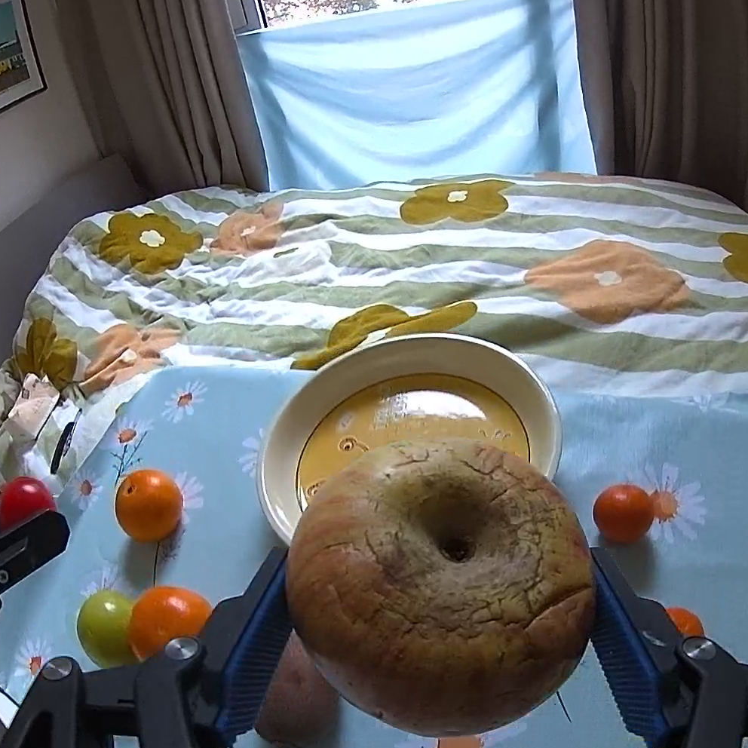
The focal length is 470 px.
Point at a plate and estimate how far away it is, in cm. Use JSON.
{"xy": [285, 449], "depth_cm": 31.9}
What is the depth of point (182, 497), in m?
0.32
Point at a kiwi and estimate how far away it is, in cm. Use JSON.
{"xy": [292, 706], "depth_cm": 19.1}
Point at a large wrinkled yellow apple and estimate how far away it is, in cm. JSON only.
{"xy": [439, 593], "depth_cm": 7.8}
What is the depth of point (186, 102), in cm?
105.2
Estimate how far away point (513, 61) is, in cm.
105.2
